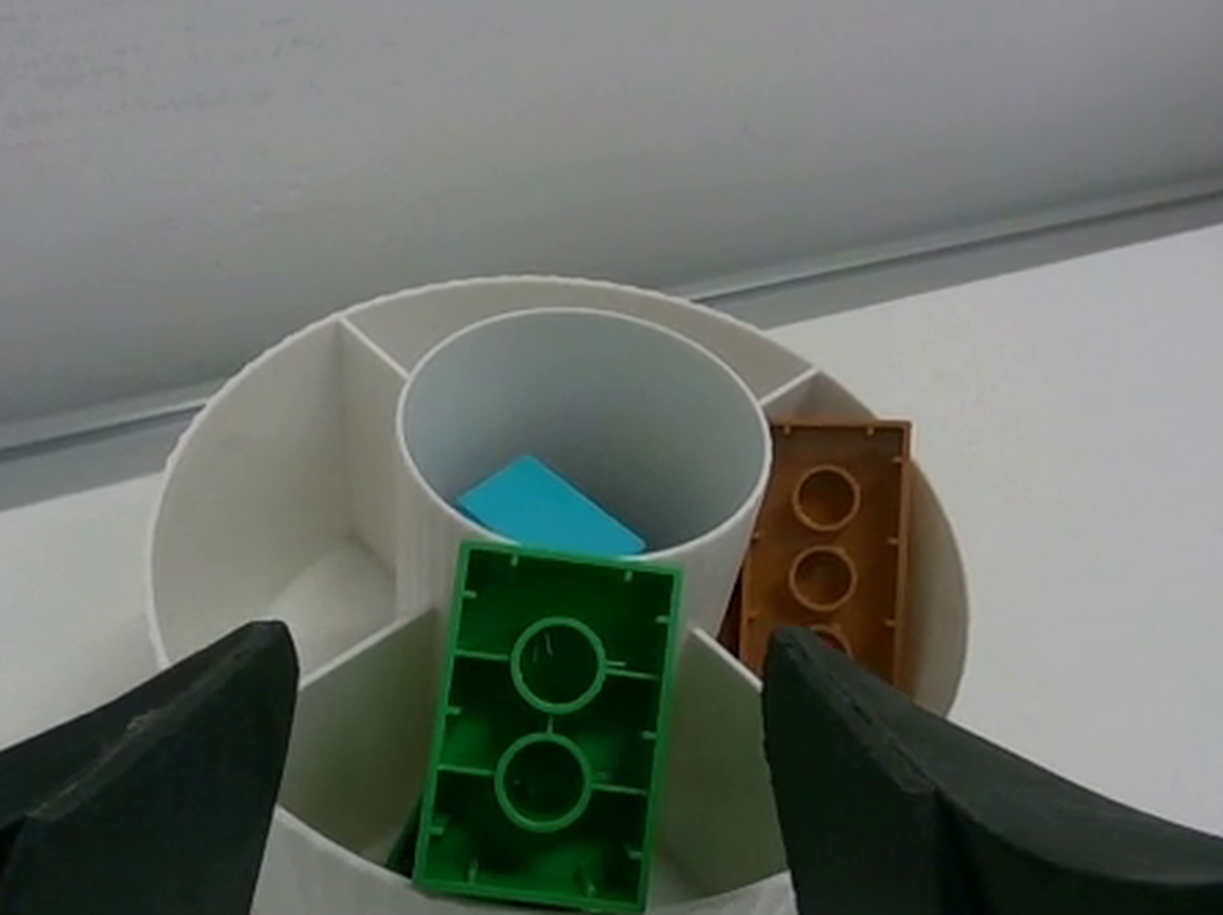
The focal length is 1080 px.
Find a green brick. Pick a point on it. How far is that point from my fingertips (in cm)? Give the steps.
Where the fingertips would meet: pixel (523, 649), depth ≈ 14.9 cm
Green brick: pixel (542, 789), depth ≈ 14.9 cm
Ahead = object depth - fingertip depth = 14.9 - 14.9 = 0.0 cm
Right of the fingertips ≈ 0.3 cm
Down from the fingertips ≈ 2.0 cm
Straight-line distance = sqrt(ahead^2 + right^2 + down^2) = sqrt(0.0^2 + 0.3^2 + 2.0^2) = 2.0 cm
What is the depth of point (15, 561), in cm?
29.4
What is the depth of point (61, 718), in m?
0.26
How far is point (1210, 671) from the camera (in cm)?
30.7
